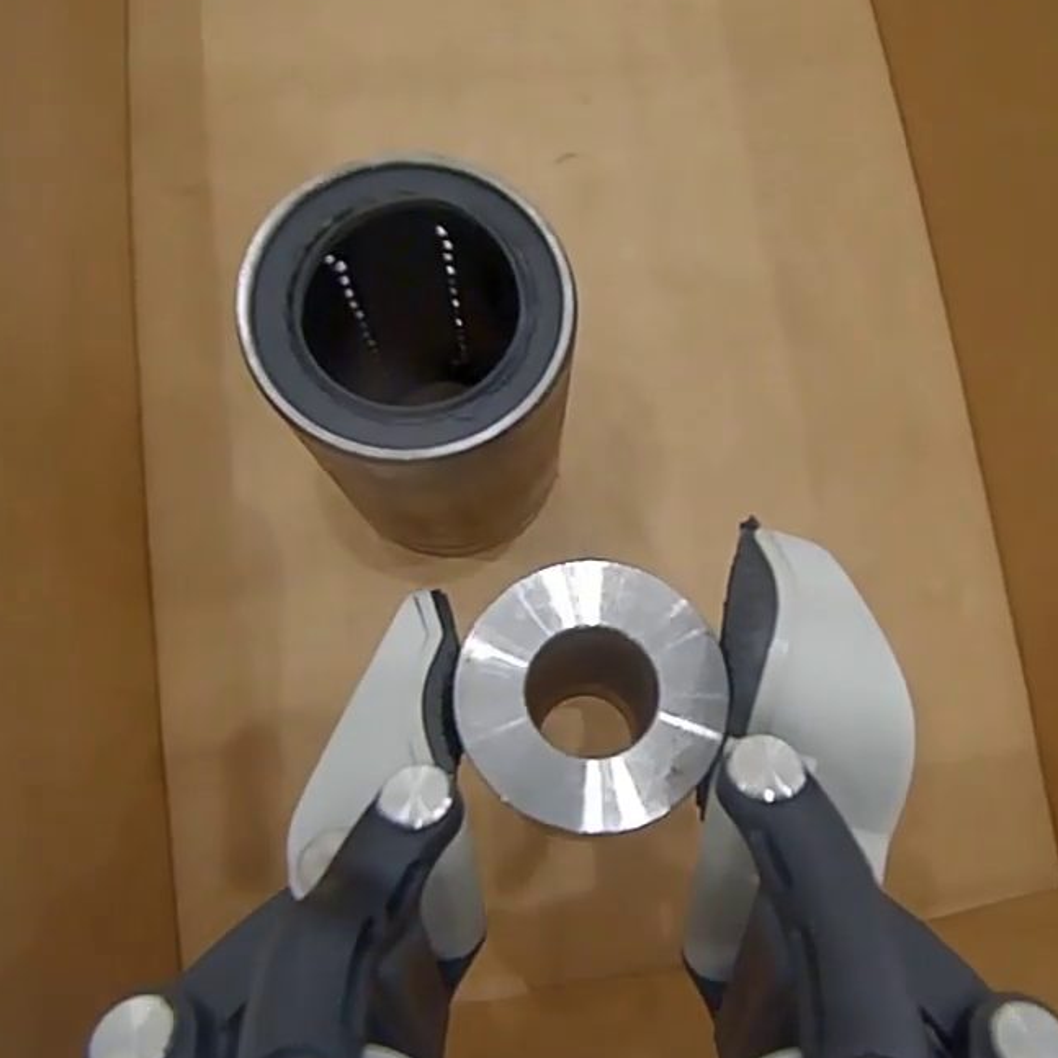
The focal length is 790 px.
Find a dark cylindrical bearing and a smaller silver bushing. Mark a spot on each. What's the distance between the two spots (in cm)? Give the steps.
Dark cylindrical bearing: pixel (407, 306), depth ≈ 14.1 cm
Smaller silver bushing: pixel (597, 607), depth ≈ 11.4 cm
Gap in the image plane ≈ 6.5 cm
Depth gap = 14.1 - 11.4 = 2.7 cm
Distance = √(gap in the image plane² + depth gap²) = √(6.5² + 2.7²) = 7.0 cm
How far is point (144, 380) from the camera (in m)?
0.179
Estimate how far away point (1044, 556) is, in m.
0.176
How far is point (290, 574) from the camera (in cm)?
17.6
